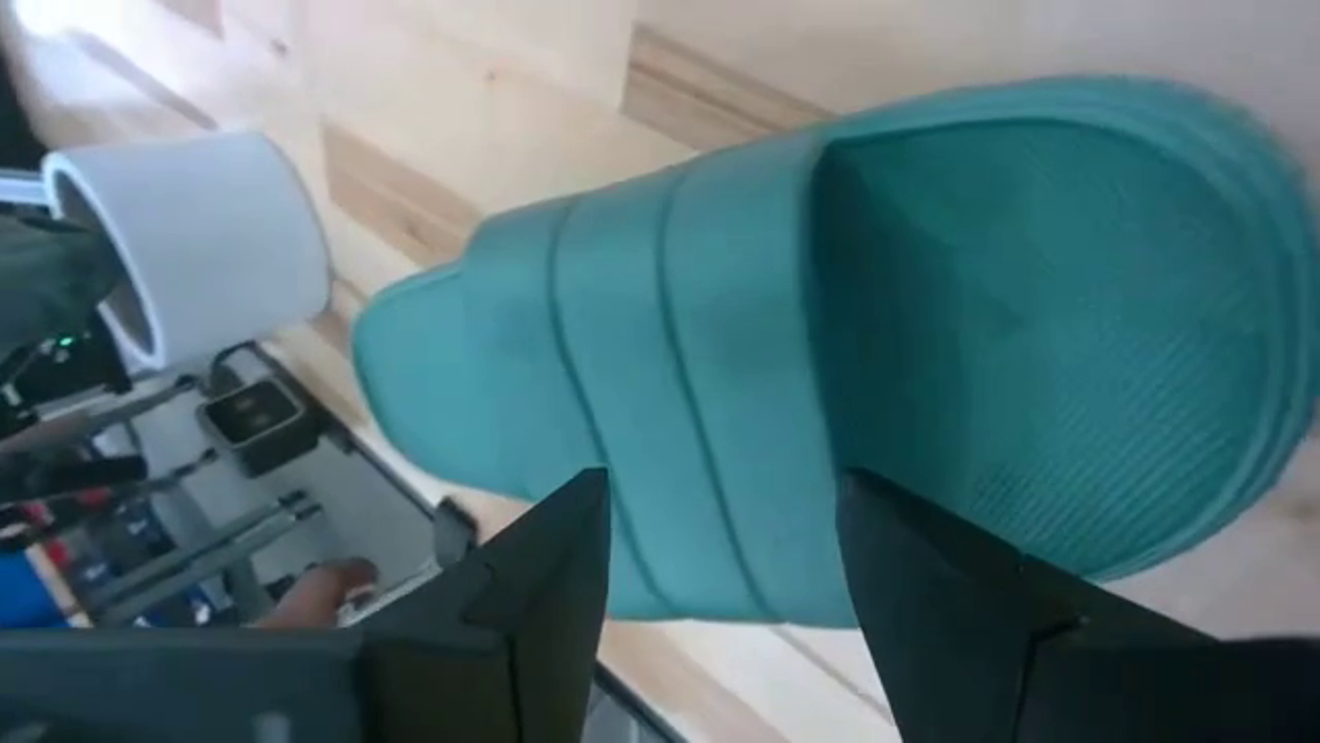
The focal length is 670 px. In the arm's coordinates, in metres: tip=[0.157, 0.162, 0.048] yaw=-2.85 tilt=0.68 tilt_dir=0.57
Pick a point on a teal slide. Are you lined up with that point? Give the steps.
Teal slide: pixel (964, 292)
Spot straight below the gripper: (784, 435)
Offset right in the picture ≈ 0.017 m
Offset up in the picture ≈ 0.022 m
Picture right, in the arm's axes = (cos(yaw), sin(yaw)) = (cos(-2.85), sin(-2.85)) = (-0.958, -0.287)
Picture up, in the arm's axes = (-sin(yaw), cos(yaw)) = (0.287, -0.958)
Move = offset right × picture right + offset up × picture up = 0.017 × (-0.958, -0.287) + 0.022 × (0.287, -0.958) = (-0.010, -0.026) m
Target = tip + move = (0.157, 0.162) + (-0.010, -0.026) = (0.147, 0.136) m
Length of the move = √((-0.010)² + (-0.026)²) = 0.028 m
Lined up (within 0.02 m)? 0.028 ≥ 0.02, so no
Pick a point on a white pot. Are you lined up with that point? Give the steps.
White pot: pixel (199, 205)
Spot straight below the gripper: (784, 435)
Offset right in the picture ≈ -0.270 m
Offset up in the picture ≈ -0.007 m, ignoring height (the point only appears above the landing spot because of the viewpoint)
Picture right, in the arm's axes = (cos(yaw), sin(yaw)) = (cos(-2.85), sin(-2.85)) = (-0.958, -0.287)
Picture up, in the arm's axes = (-sin(yaw), cos(yaw)) = (0.287, -0.958)
Move = offset right × picture right + offset up × picture up = -0.270 × (-0.958, -0.287) + (-0.007) × (0.287, -0.958) = (0.257, 0.084) m
Target = tip + move = (0.157, 0.162) + (0.257, 0.084) = (0.414, 0.246) m
Length of the move = √(0.257² + 0.084²) = 0.270 m
Lined up (within 0.02 m)? 0.270 ≥ 0.02, so no
